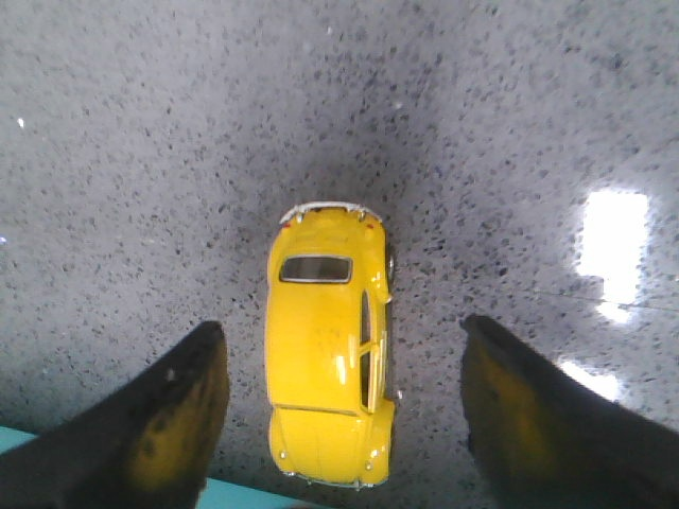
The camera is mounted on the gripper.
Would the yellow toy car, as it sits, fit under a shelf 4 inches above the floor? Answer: Yes.
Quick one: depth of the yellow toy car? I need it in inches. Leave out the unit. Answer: 6.9
